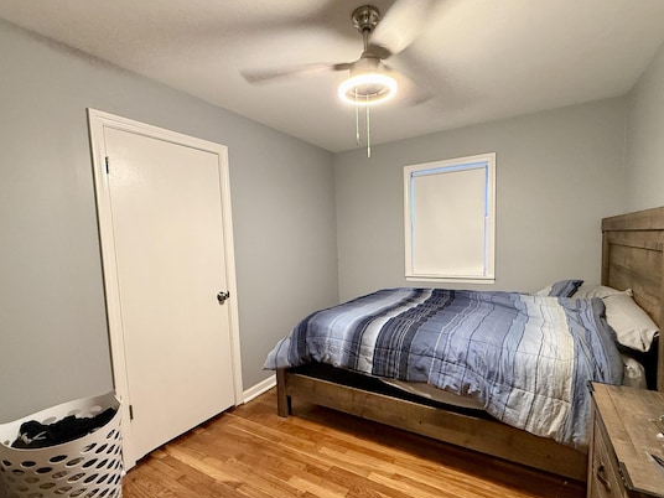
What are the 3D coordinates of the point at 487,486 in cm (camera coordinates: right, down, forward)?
(83, 126, 159)

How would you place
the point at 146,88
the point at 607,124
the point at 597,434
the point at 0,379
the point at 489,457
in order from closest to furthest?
the point at 597,434, the point at 0,379, the point at 489,457, the point at 146,88, the point at 607,124

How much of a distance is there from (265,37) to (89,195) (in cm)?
127

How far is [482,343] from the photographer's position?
1647mm

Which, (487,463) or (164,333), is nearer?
(487,463)

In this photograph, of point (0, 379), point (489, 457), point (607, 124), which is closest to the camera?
point (0, 379)

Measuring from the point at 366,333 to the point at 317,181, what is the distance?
216 cm

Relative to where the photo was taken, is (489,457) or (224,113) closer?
(489,457)

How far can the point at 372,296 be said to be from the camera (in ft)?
9.84

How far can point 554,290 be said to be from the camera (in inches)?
98.5

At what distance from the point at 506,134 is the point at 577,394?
8.00 feet

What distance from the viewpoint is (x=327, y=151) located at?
390 cm

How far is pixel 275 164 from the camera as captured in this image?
10.2 ft

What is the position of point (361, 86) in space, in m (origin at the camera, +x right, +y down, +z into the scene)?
(0.17, -0.90, 1.84)

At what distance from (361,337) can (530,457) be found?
106 centimetres

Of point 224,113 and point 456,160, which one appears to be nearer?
point 224,113

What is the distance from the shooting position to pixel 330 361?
2070 mm

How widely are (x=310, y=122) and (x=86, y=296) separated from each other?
2.15 metres

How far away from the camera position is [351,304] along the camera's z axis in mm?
2672

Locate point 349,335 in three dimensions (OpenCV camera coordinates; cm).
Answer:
(12, 56, 204)

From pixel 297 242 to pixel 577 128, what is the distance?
271 cm

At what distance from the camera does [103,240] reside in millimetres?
1867

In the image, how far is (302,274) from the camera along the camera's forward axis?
3436 millimetres
